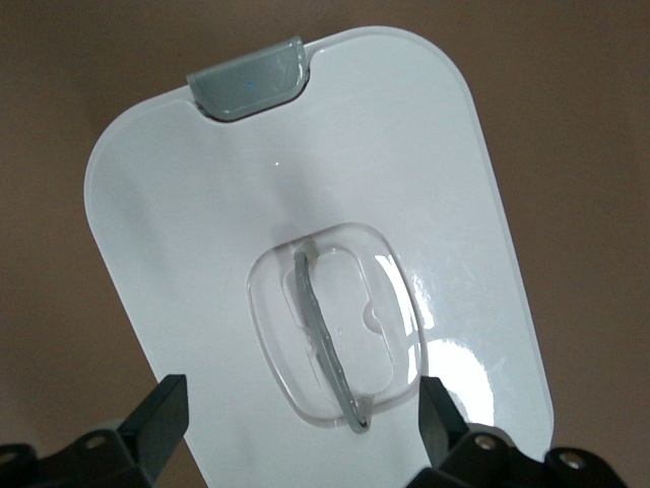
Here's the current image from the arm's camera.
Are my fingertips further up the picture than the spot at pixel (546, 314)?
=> no
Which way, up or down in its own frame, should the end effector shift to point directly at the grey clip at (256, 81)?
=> up
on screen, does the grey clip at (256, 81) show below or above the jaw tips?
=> above
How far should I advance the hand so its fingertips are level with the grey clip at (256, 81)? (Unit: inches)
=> 2.2 in
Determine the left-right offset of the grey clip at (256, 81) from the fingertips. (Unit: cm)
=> left 2.8 cm
